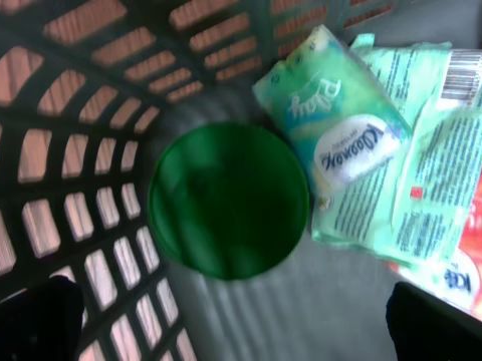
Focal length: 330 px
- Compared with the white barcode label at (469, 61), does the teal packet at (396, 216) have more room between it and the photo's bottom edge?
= no
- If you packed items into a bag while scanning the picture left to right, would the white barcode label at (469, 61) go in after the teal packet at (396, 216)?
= yes
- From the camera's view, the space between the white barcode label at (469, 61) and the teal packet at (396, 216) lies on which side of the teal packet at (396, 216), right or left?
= right
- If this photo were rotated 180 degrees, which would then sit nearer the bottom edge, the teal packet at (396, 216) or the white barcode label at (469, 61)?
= the white barcode label
